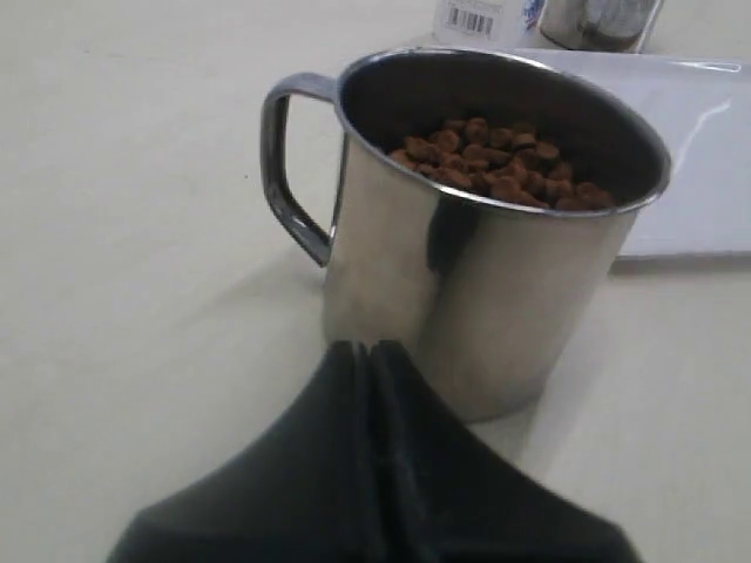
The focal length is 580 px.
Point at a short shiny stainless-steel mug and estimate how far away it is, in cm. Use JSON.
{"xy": [481, 282], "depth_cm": 13.5}
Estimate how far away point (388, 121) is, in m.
0.18
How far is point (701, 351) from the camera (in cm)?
20.3
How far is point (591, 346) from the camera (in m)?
0.20
